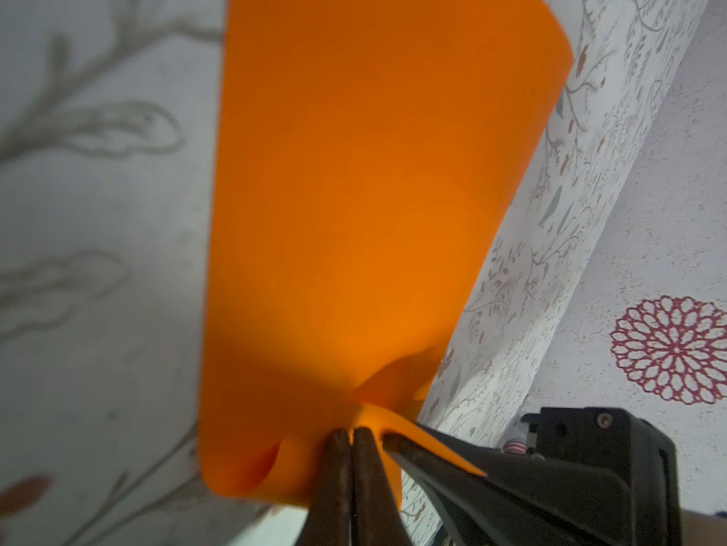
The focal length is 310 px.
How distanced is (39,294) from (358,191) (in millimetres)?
49

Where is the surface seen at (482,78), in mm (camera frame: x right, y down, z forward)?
(31, -48, 80)

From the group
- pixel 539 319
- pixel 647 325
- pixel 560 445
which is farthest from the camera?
pixel 647 325

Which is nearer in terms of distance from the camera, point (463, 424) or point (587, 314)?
point (463, 424)

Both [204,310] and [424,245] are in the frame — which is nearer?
[204,310]

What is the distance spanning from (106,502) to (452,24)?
10.4 cm

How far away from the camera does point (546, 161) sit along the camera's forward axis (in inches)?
6.00

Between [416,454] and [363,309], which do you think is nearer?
[363,309]

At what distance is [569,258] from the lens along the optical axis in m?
0.357

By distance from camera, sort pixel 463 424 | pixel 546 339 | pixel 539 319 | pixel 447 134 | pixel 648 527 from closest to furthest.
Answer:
pixel 447 134 < pixel 648 527 < pixel 463 424 < pixel 539 319 < pixel 546 339

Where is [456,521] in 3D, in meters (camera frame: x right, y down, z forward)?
(0.039, 0.097, 0.129)

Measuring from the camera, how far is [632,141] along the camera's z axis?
0.389 m

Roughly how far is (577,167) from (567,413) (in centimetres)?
15.0

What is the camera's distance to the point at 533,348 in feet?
1.399

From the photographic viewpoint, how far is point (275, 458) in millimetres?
75

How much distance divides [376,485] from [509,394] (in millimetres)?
404

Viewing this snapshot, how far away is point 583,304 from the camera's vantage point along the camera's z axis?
615mm

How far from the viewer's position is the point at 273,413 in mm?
69

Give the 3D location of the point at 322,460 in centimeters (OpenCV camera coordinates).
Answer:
(-1.2, 5.1, 8.9)

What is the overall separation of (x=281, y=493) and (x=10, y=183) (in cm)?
8.2

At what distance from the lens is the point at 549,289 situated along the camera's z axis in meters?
0.331

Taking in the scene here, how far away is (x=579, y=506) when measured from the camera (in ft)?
0.348

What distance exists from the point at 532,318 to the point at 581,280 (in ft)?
1.307
